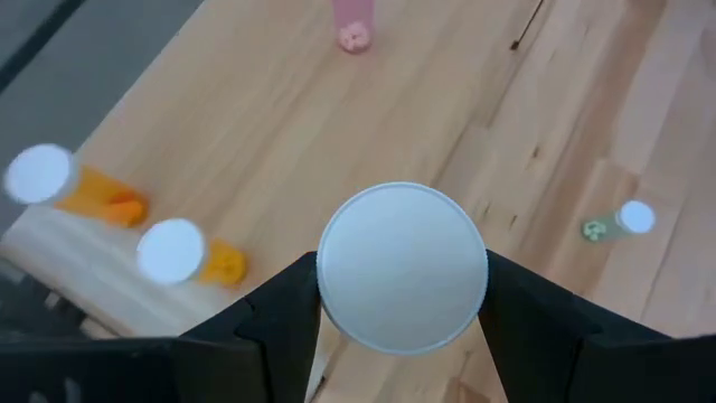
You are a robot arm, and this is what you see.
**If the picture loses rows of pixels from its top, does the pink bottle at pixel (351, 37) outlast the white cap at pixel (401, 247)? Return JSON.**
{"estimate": "no"}

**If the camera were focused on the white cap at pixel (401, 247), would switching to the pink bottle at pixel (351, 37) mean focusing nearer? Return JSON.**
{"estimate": "no"}

